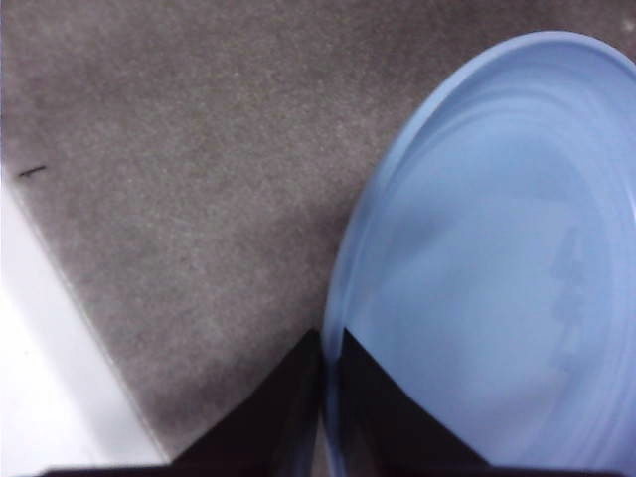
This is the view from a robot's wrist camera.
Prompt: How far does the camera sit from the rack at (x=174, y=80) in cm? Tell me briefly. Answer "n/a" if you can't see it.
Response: n/a

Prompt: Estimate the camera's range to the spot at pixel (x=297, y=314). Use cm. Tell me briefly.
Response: 17.0 cm or so.

